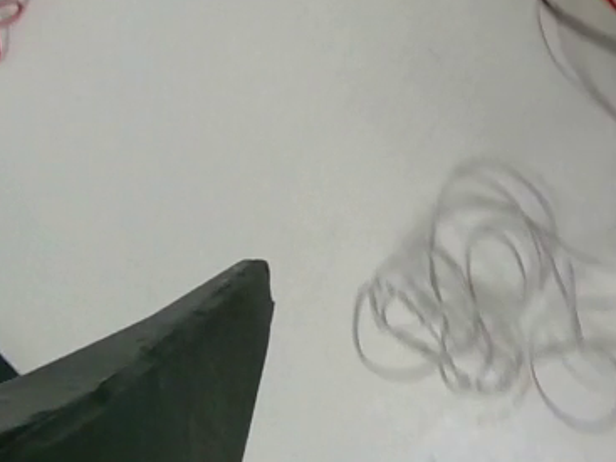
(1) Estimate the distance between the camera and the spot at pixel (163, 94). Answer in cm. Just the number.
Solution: 31.9
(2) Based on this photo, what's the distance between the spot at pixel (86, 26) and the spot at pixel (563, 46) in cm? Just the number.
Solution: 21.4
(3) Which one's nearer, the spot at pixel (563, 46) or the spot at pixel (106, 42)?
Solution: spot at pixel (563, 46)
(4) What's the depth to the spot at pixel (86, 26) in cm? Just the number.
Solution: 33.4
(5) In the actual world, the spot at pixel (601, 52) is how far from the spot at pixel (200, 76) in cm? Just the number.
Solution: 16.4
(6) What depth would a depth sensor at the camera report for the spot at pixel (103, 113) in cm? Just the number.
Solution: 34.5
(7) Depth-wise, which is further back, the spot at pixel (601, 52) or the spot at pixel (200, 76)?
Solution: spot at pixel (200, 76)
